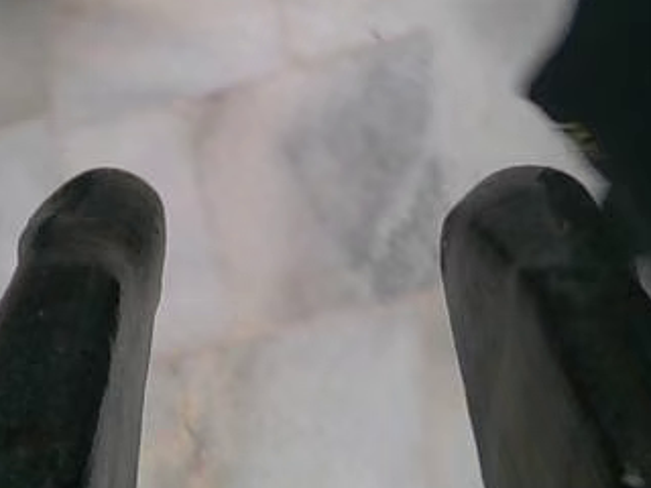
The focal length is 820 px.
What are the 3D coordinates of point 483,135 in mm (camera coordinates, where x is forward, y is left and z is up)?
(769, -142, 100)

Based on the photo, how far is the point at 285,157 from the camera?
31.68 inches

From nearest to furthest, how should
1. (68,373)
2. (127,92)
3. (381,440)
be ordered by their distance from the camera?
(68,373) → (381,440) → (127,92)

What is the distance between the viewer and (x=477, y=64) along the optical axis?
30.90 inches

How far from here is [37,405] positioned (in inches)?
2.34

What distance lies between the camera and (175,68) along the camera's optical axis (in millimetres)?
847

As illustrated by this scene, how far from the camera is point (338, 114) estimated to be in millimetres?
802

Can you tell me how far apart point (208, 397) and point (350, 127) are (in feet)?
0.954

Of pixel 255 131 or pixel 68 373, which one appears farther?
pixel 255 131

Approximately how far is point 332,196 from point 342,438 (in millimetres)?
221

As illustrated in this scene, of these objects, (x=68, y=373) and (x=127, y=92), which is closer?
(x=68, y=373)

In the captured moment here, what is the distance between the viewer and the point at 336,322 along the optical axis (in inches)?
30.10

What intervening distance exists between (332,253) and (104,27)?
0.363 m

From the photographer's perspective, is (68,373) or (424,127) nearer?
(68,373)

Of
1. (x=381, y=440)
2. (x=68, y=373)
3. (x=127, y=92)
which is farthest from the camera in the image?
(x=127, y=92)

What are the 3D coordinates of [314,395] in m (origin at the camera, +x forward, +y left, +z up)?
(0.757, 0.012, -0.136)

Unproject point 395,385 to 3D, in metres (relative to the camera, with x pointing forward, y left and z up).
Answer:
(0.746, -0.059, -0.124)

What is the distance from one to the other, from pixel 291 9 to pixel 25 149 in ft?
1.066

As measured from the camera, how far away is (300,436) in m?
0.755

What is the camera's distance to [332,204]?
78.6 centimetres

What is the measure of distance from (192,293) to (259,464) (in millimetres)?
171

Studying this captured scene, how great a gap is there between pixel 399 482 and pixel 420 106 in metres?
0.341

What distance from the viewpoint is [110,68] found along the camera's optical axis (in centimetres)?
86.2
